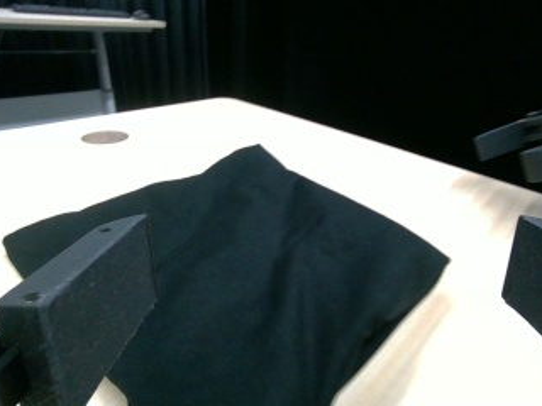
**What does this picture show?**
A dark piece of fabric lies on a pale table between black gripper parts, with a dark curtain-like backdrop and another table behind.

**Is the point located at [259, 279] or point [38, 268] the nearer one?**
the point located at [259, 279]

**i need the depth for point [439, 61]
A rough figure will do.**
~109 centimeters

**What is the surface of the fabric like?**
Plain, with soft creases

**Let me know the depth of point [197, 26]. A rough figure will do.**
~230 centimeters

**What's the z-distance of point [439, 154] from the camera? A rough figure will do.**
~117 centimeters

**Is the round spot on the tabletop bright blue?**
No, the round spot is a dull brownish-grey.

